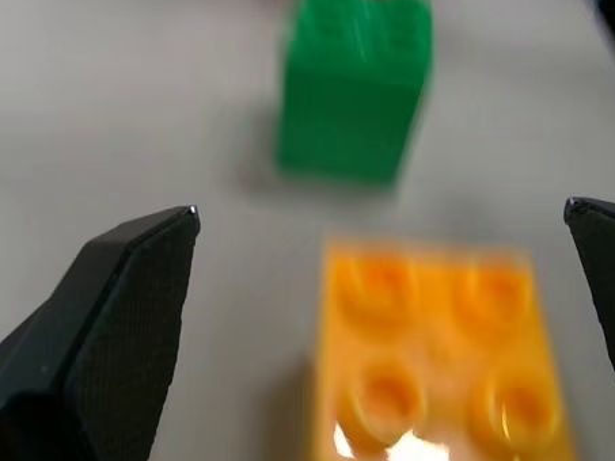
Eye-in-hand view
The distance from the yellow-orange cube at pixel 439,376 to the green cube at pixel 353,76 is 66 millimetres.
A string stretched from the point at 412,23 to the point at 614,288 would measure 74 millimetres.
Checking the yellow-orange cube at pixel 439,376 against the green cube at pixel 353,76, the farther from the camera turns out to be the green cube.
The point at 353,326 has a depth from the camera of 83 millimetres.
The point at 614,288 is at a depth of 85 millimetres.
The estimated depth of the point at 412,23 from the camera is 123 millimetres.
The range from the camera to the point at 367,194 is 138 millimetres.
